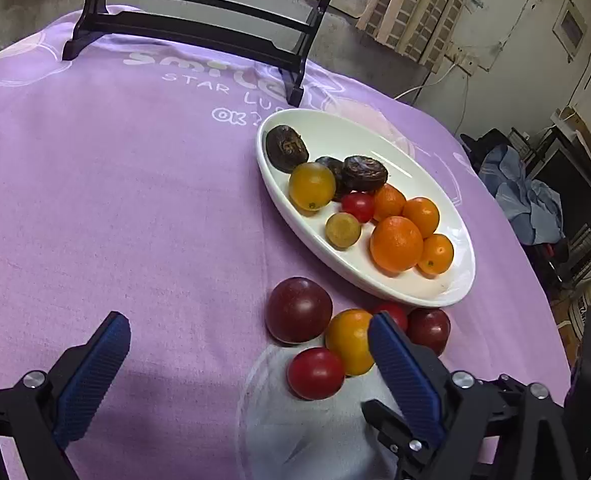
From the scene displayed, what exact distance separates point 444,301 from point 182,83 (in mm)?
360

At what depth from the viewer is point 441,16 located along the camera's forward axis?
747 mm

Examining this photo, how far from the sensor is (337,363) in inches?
6.36

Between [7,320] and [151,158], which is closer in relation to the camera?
[7,320]

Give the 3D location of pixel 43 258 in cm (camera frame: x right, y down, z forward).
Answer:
(-15.0, 1.2, 14.0)

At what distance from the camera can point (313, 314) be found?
0.552 ft

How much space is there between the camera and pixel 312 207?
24.0 centimetres

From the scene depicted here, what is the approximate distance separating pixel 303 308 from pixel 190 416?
3.32 inches

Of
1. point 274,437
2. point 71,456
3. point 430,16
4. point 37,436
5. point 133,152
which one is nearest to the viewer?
point 37,436

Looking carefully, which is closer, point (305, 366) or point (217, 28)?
point (305, 366)

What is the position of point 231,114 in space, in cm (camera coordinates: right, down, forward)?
(-6.9, -14.1, 32.2)

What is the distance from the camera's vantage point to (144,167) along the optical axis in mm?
221

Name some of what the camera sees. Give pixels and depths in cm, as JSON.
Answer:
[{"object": "plate", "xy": [456, 283], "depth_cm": 26.6}, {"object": "printed purple tablecloth", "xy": [51, 182], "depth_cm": 17.1}]

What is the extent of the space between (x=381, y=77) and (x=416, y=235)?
3.507 feet

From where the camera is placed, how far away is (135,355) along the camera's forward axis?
0.14 metres

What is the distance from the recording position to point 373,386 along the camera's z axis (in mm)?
189

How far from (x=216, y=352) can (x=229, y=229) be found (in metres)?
0.09

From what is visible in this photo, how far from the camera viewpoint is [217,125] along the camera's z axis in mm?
298
